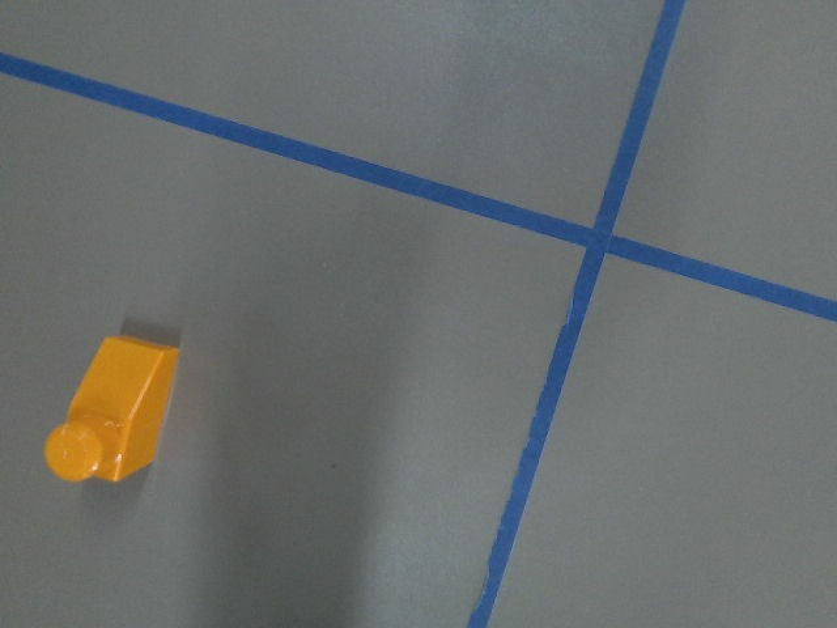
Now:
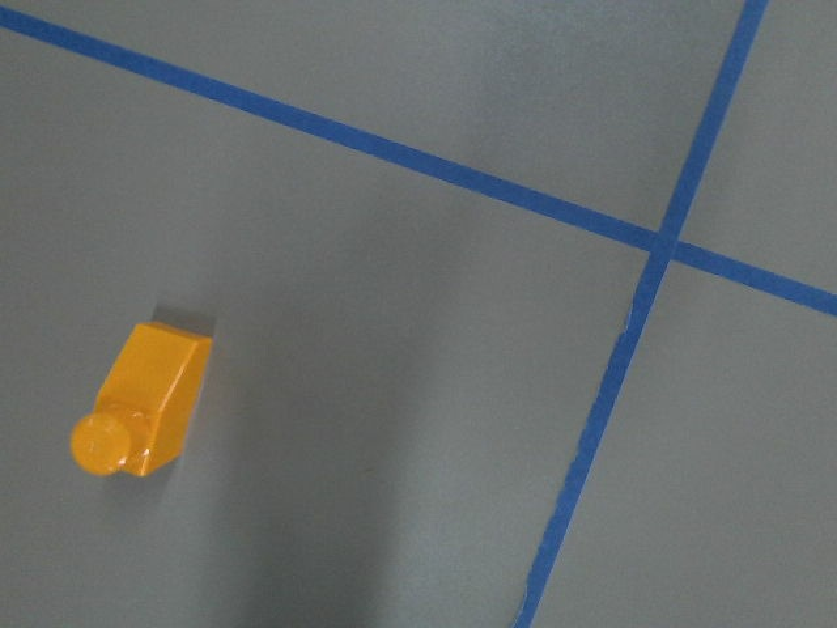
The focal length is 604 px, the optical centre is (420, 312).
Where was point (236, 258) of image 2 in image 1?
[198, 271]
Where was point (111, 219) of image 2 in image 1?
[77, 239]
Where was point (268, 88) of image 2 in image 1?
[221, 109]
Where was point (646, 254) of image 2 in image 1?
[583, 249]
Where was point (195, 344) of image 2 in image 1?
[162, 355]
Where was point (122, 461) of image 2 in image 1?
[94, 467]
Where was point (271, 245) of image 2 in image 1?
[231, 257]
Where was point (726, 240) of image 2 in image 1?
[657, 232]
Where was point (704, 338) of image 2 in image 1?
[641, 325]
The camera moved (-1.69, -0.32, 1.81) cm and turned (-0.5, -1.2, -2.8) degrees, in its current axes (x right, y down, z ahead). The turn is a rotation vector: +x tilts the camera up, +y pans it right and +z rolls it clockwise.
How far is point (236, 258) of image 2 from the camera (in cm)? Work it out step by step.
Same point in image 1: (198, 271)
Lens distortion: small
Without the rotation = (198, 271) rotated by (0.5, 1.2, 2.8) degrees = (214, 256)
Shift in x = 214 - 236 = -22 px
Pixels from centre = 214 - 420 = -206 px
Depth = (focal length · move right - pixels from centre · move ahead) / shift = (604 · (-1.69) - (-206) · 1.81) / (-22) = (-1020.76 - (-372.86)) / (-22) = -647.9 / (-22) = 29.4 cm
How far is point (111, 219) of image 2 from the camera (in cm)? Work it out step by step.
Same point in image 1: (77, 239)
Lens distortion: small
Without the rotation = (77, 239) rotated by (0.5, 1.2, 2.8) degrees = (97, 218)
Shift in x = 97 - 111 = -14 px
Pixels from centre = 97 - 420 = -323 px
Depth = (focal length · move right - pixels from centre · move ahead) / shift = (604 · (-1.69) - (-323) · 1.81) / (-14) = (-1020.76 - (-584.63)) / (-14) = -436.13 / (-14) = 31.2 cm
